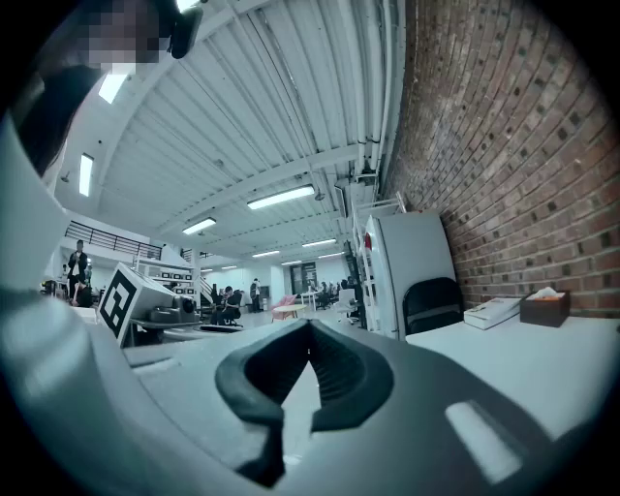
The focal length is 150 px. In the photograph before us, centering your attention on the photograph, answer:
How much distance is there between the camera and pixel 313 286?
4.156 m

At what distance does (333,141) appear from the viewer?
72.20 inches

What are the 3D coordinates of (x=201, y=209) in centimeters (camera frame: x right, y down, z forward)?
(-231.7, -83.4, 263.4)

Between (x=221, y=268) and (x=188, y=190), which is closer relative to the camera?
(x=188, y=190)

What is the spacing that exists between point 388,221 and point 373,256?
352 millimetres

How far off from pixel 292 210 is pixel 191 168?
2.318 m

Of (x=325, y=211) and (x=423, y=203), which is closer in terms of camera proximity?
(x=423, y=203)

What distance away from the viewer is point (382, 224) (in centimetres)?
102.6

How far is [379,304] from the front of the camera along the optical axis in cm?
125.2

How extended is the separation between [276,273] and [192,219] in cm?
278.8

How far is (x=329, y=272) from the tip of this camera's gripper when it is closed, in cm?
409.9

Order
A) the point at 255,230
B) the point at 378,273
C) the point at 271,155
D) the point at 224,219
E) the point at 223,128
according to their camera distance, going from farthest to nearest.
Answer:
the point at 255,230
the point at 224,219
the point at 271,155
the point at 223,128
the point at 378,273

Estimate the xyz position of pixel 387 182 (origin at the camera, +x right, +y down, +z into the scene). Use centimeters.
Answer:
(123.4, -106.1, 206.0)

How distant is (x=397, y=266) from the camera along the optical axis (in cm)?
93.1

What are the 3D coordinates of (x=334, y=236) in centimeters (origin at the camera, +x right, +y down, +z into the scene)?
(68.9, -34.5, 415.6)

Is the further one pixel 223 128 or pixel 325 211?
pixel 325 211

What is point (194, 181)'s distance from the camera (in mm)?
2112

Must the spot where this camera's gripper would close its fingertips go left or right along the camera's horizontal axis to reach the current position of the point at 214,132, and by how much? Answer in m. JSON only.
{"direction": "left", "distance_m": 1.256}

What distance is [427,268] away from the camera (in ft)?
2.833

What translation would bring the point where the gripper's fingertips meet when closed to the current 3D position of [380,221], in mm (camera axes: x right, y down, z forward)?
(533, -262, 928)

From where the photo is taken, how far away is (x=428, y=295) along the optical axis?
2.591 feet

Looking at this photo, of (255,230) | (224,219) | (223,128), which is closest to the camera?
(223,128)

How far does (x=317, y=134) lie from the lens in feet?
5.587

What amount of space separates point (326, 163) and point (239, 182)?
5.171ft

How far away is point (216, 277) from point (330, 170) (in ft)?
15.047

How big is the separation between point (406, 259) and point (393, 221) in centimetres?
29.6

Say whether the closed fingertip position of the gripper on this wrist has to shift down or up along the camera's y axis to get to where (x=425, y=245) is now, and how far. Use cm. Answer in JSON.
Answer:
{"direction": "up", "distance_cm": 7.7}
